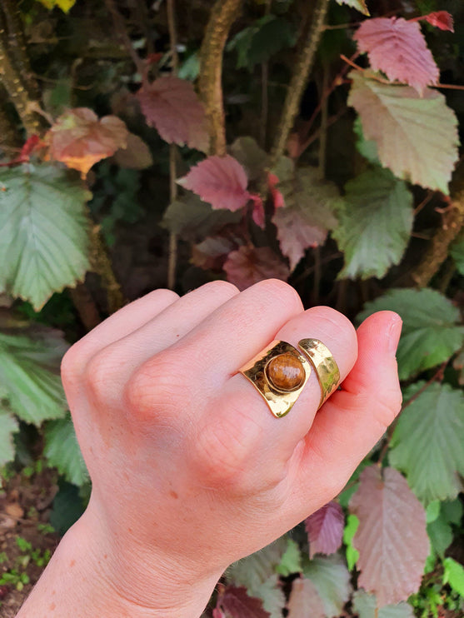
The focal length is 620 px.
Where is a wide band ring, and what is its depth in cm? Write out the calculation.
Location: (291, 372)
Edge pixels: (250, 381), (336, 363)
Size in the image = sqrt((336 - 250)**2 + (381 - 363)**2) = 88 px
Real size ~ 2.6 cm
Depth = focal length * real size / size in the image = 620 * 2.6 / 88 = 18.3 cm
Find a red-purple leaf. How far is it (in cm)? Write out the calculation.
Location: (389, 535)
Edge pixels: (382, 469), (396, 602)
Size in the image = sqrt((396 - 382)**2 + (602 - 469)**2) = 134 px
Real size ~ 7.1 cm
Depth = focal length * real size / size in the image = 620 * 7.1 / 134 = 32.9 cm
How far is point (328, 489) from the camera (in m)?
0.206
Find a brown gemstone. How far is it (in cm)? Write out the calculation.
Location: (285, 372)
Edge pixels: (268, 362), (302, 382)
Size in the image = sqrt((302 - 268)**2 + (382 - 362)**2) = 39 px
Real size ~ 1.2 cm
Depth = focal length * real size / size in the image = 620 * 1.2 / 39 = 19.1 cm
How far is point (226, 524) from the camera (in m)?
0.193
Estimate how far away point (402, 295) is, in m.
0.344
